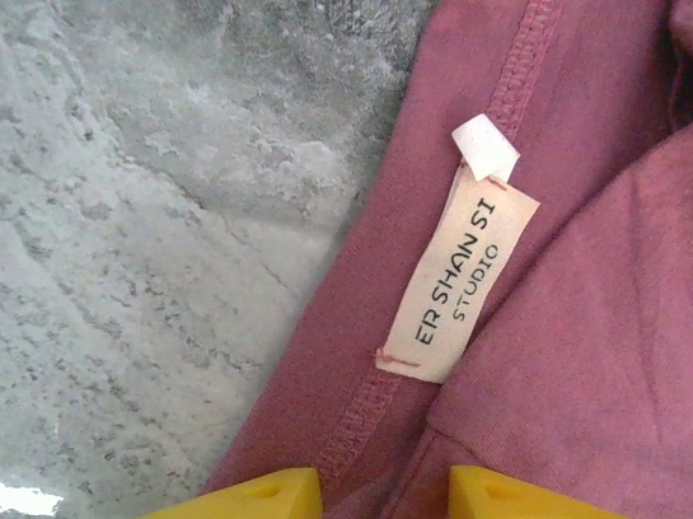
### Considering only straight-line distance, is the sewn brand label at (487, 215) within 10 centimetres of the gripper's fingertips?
Yes

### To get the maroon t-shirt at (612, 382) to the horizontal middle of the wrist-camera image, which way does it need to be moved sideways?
left

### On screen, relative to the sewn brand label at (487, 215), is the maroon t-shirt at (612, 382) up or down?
down

